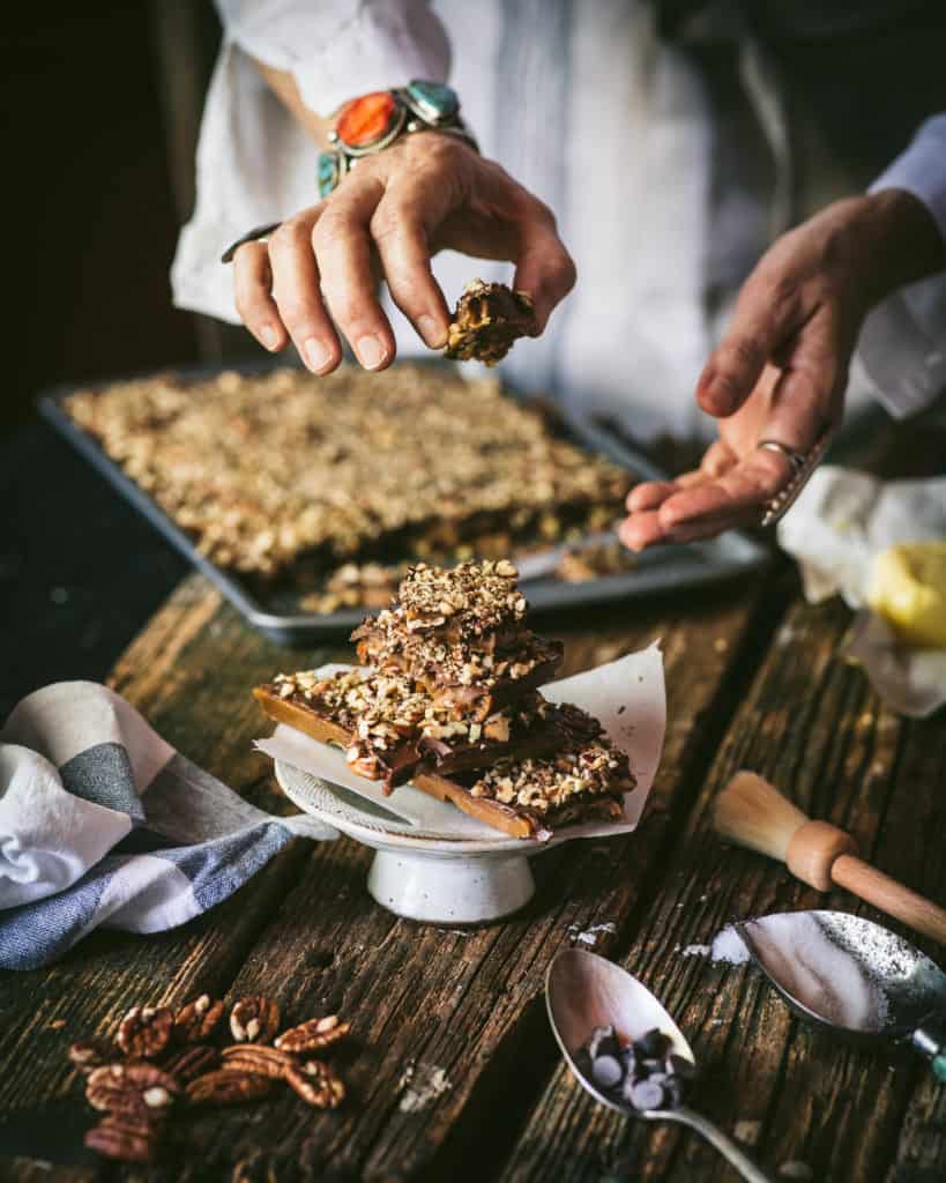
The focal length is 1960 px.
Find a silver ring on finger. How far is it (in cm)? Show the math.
Pixel: (796, 477)
Edge pixels: (766, 526), (826, 432)
Span in the image = √((826 − 766)² + (526 − 432)²) = 112 px
Physical span ≈ 5.1 cm
Distance = focal length × physical span / span in the image = 1960 × 5.1 / 112 = 89.2 cm
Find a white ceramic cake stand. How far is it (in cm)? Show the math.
Pixel: (422, 849)
Edge pixels: (276, 776), (529, 899)
Span in the image = √((529 − 276)² + (899 − 776)²) = 281 px
Physical span ≈ 10.5 cm
Distance = focal length × physical span / span in the image = 1960 × 10.5 / 281 = 73.2 cm
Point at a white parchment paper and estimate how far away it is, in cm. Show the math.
Pixel: (593, 692)
Edge pixels: (259, 749), (663, 721)
Span in the image = √((663 − 259)² + (749 − 721)²) = 405 px
Physical span ≈ 16.2 cm
Distance = focal length × physical span / span in the image = 1960 × 16.2 / 405 = 78.4 cm
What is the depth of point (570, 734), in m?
0.747
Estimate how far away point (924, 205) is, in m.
0.984
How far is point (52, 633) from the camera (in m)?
1.033
